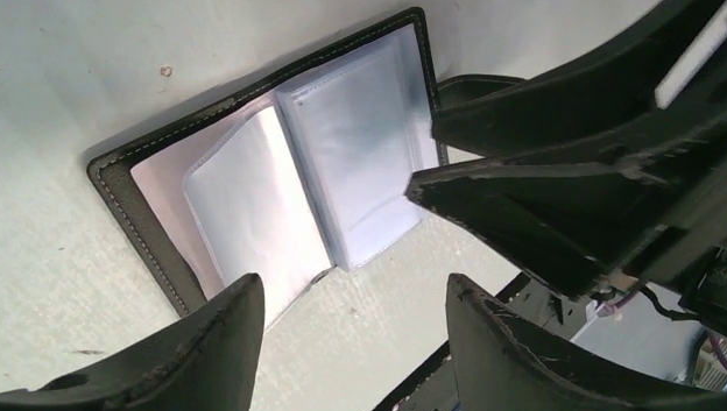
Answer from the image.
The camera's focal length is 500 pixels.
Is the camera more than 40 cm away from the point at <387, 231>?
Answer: no
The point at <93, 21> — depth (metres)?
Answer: The depth is 0.162 m.
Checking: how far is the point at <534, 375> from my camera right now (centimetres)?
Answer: Roughly 7.4 cm from the viewpoint.
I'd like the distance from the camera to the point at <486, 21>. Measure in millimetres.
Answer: Its depth is about 265 mm.
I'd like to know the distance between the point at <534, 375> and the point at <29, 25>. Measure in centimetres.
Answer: The distance is about 16.9 cm.
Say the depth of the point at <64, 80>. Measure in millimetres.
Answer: It's about 162 mm away.
